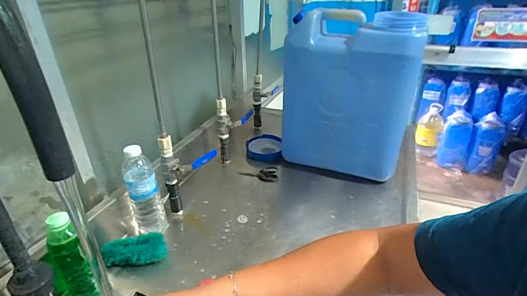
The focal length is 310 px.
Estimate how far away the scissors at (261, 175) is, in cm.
88.0
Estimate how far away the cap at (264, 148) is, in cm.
100.3
